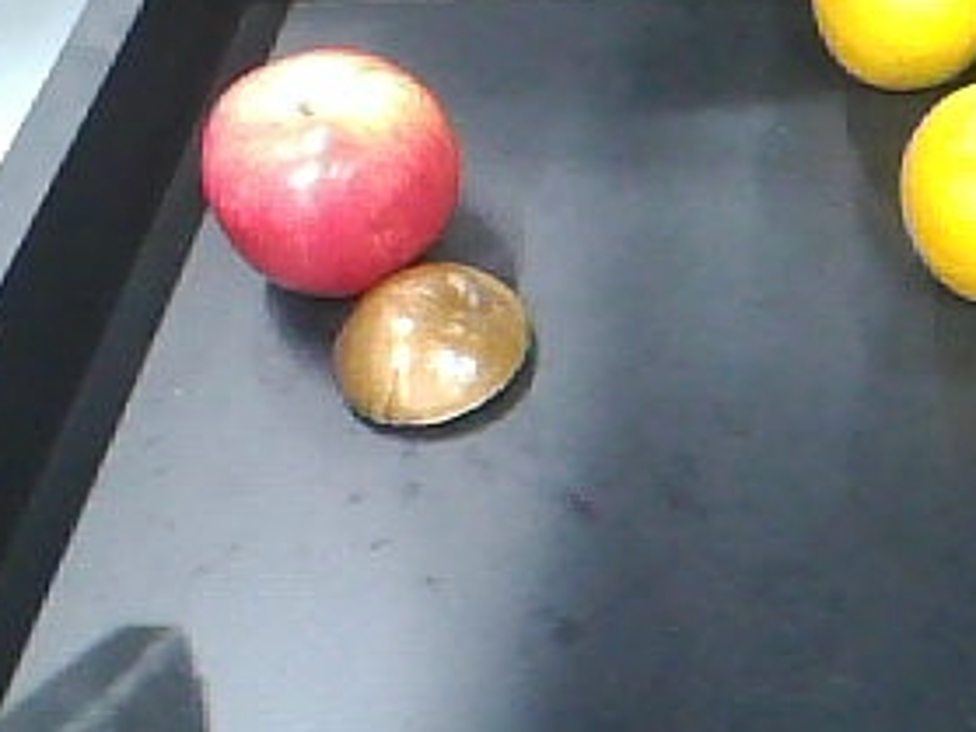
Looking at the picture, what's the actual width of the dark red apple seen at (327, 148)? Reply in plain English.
The true width of the dark red apple seen at (327, 148) is 91 millimeters.
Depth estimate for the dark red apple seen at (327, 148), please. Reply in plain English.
The dark red apple seen at (327, 148) sits 620 millimeters from the camera.
